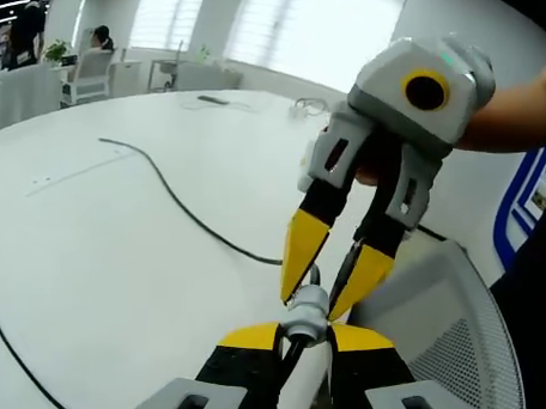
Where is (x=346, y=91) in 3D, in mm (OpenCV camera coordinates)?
(716, -1154, 2315)

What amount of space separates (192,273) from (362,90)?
11.59 inches

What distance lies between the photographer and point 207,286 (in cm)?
31.1

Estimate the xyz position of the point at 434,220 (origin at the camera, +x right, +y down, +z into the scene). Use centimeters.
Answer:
(164.4, 15.9, 223.2)

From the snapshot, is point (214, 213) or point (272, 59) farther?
point (272, 59)

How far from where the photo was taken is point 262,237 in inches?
16.72

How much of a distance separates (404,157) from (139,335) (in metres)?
0.302

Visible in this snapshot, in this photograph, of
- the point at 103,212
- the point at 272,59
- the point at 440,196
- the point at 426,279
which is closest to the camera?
the point at 426,279

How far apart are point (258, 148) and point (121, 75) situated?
3237mm

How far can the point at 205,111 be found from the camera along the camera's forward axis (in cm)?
103.2

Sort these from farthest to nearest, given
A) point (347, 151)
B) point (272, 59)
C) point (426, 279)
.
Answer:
point (272, 59) → point (426, 279) → point (347, 151)

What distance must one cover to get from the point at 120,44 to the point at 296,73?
12.879 ft

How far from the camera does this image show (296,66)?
2457mm

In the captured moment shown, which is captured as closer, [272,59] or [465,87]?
[465,87]

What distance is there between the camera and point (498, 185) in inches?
67.41

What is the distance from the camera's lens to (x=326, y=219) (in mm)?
137

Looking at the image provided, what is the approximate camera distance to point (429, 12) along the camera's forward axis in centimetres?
153.8

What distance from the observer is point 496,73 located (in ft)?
4.630

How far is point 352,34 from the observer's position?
2.051 m

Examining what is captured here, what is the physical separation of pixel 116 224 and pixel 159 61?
3.305 meters

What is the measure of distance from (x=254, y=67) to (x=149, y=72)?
169.2 centimetres

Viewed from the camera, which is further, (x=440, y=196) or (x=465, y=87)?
(x=440, y=196)

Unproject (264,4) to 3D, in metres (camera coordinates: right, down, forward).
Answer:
(-0.191, -2.364, 2.320)
